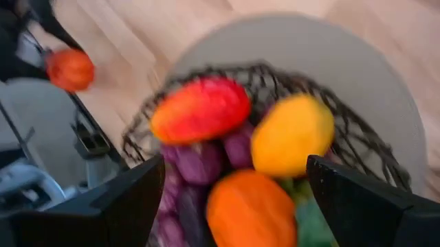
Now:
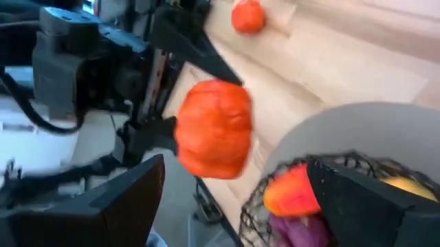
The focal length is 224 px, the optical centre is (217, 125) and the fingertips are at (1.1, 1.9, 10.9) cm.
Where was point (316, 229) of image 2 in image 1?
[210, 156]
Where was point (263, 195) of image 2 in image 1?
[151, 121]
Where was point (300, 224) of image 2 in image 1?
[192, 152]
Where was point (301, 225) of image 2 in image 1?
[193, 153]
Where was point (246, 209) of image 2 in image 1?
[130, 138]
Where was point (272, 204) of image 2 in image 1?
[160, 131]
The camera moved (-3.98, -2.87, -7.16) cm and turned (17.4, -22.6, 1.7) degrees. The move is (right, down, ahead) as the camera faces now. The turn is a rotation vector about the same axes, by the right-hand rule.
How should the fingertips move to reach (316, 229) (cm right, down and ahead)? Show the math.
Match in image 1: (210, 156)
Lens distortion: small
Corrected for the turn = (210, 156) rotated by (-17.4, 22.6, -1.7) degrees = (309, 236)
Parallax in x = 309 - 316 = -7 px, too small to triangulate
Depth by eye ≈ 27.0 cm
Right of the camera ≈ 12.0 cm
Down from the camera ≈ 12.7 cm
From the fingertips = (right, down, depth) - fingertips = (12.0, 12.7, 27.0) - (1.1, 1.9, 10.9) = (10.9, 10.8, 16.1) cm
Between the fingers? no
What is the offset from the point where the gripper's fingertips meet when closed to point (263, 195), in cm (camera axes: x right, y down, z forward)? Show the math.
Match in image 1: (151, 121)
Lens distortion: small
Corrected for the turn = (151, 121) rotated by (-17.4, 22.6, -1.7) degrees = (242, 191)
Parallax in x = 242 - 263 = -21 px
Pixels from centre = 242 - 217 = 25 px
Depth = (focal length * move right - pixels from centre * move ahead) / parallax = (224 * (-3.98) - 25 * (-7.16)) / (-21) = (-891.52 - (-179)) / (-21) = -712.52 / (-21) = 33.9 cm
Right of the camera = (x - centre x) * depth / focal length = (263 - 217) * 33.9 / 224 = 7.0 cm
Down from the camera = (y - centre y) * depth / focal length = (195 - 125) * 33.9 / 224 = 10.6 cm
From the fingertips = (right, down, depth) - fingertips = (7.0, 10.6, 33.9) - (1.1, 1.9, 10.9) = (5.9, 8.7, 23.0) cm
Between the fingers? no
